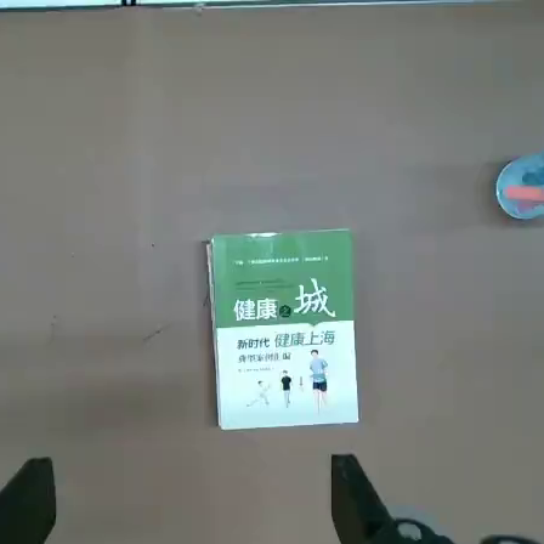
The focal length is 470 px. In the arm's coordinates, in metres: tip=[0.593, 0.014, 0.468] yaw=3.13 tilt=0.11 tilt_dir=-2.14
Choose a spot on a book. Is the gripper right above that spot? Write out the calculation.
Book: pixel (282, 285)
Where the gripper would land: (197, 327)
Offset right in the image ~ 0.104 m
Offset up in the image ~ 0.053 m
Image right, in the arm's axes = (cos(yaw), sin(yaw)) = (cos(3.13), sin(3.13)) = (-1.000, 0.012)
Image up, in the arm's axes = (-sin(yaw), cos(yaw)) = (-0.012, -1.000)
Move = offset right * image right + offset up * image up = 0.104 * (-1.000, 0.012) + 0.053 * (-0.012, -1.000) = (-0.105, -0.052) m
Target = tip + move = (0.593, 0.014) + (-0.105, -0.052) = (0.488, -0.038) m
Length of the move = sqrt((-0.105)**2 + (-0.052)**2) = 0.117 m
Lined up (within 0.02 m)? 0.117 >= 0.02, so no
